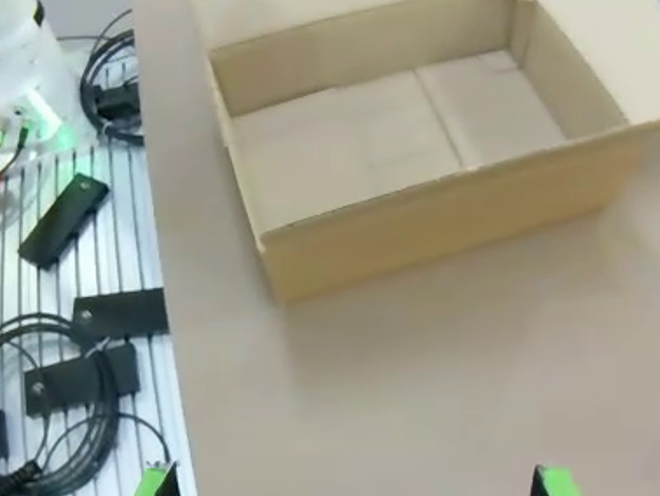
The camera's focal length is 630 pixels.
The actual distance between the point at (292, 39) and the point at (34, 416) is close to 0.53m.
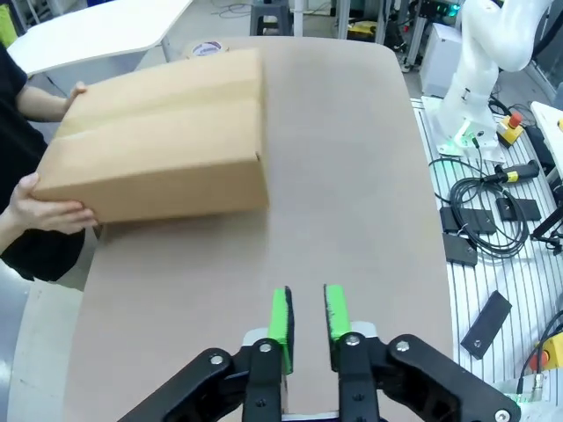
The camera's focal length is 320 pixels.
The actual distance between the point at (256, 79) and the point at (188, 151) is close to 0.15m.
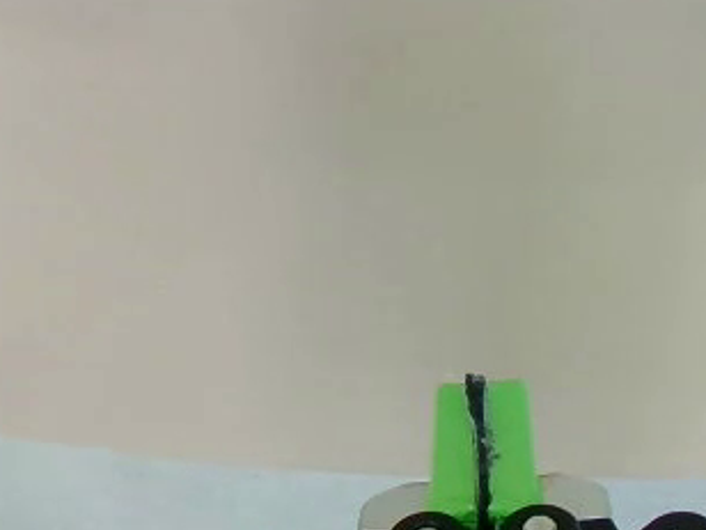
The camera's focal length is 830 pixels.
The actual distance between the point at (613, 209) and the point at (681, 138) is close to 0.05m.
